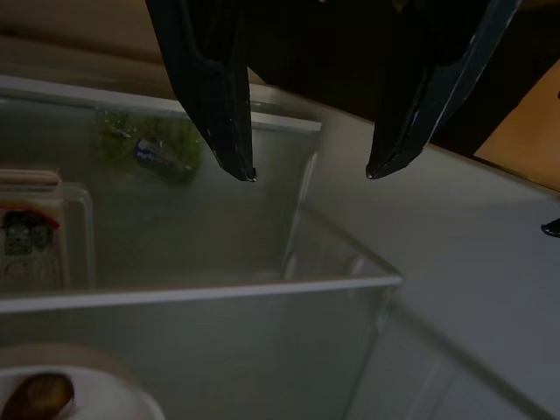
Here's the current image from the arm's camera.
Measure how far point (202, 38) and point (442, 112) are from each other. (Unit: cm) 5.3 centimeters
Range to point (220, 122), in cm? 8.1 centimeters
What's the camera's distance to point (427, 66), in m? 0.068 meters
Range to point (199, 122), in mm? 82 millimeters
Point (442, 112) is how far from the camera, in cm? 7.8 centimeters
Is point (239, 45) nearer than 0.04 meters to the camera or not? No
